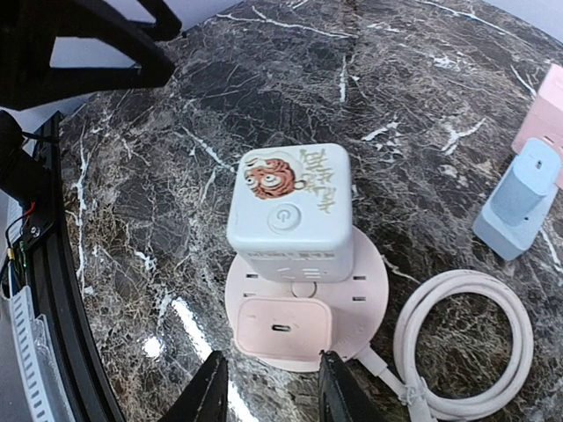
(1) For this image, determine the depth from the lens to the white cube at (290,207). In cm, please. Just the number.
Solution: 13.1
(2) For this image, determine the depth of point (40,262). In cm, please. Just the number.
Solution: 28.1
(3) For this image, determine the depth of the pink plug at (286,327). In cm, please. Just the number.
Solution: 12.3
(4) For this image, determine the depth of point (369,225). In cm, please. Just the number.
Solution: 21.4
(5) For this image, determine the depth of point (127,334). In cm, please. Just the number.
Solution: 21.6
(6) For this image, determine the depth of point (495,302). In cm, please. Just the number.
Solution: 16.2
